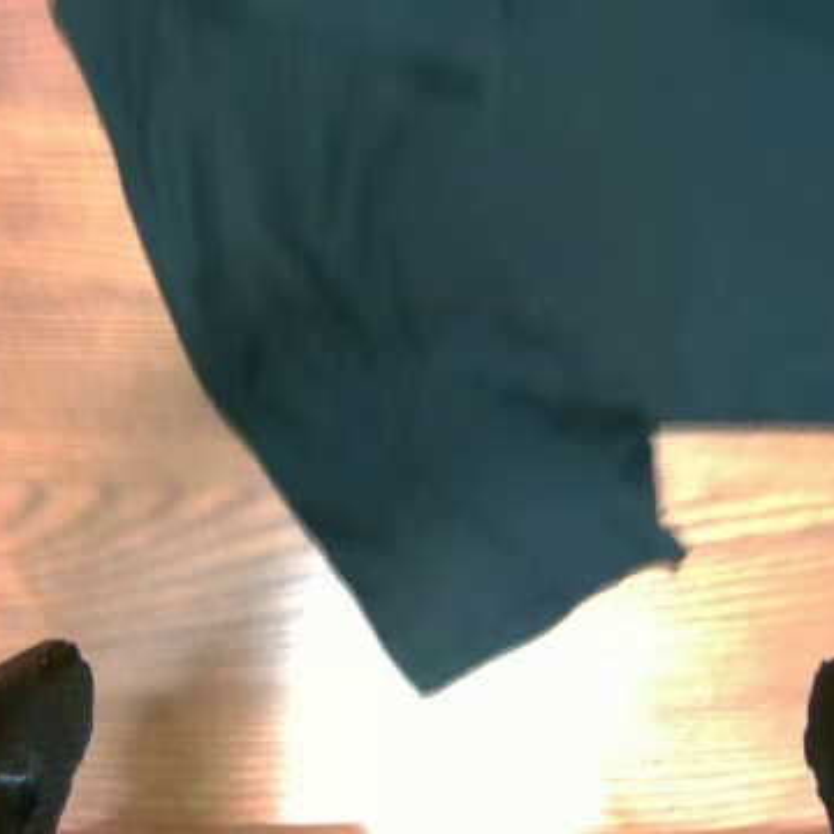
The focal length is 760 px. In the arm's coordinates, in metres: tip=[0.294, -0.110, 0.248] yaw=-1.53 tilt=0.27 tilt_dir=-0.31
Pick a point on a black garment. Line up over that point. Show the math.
Black garment: at (536, 223)
Spot straight below the gripper: (400, 381)
Offset right in the picture ≈ 0.060 m
Offset up in the picture ≈ 0.070 m
Picture right, in the arm's axes = (cos(yaw), sin(yaw)) = (cos(-1.53), sin(-1.53)) = (0.041, -0.999)
Picture up, in the arm's axes = (-sin(yaw), cos(yaw)) = (0.999, 0.041)
Move = offset right × picture right + offset up × picture up = 0.060 × (0.041, -0.999) + 0.070 × (0.999, 0.041) = (0.072, -0.057) m
Goal = tip + move = (0.294, -0.110) + (0.072, -0.057) = (0.366, -0.167) m
Distance to move = √(0.072² + (-0.057)²) = 0.092 m
Lined up to begin with (within 0.02 m)? 0.092 ≥ 0.02, so no
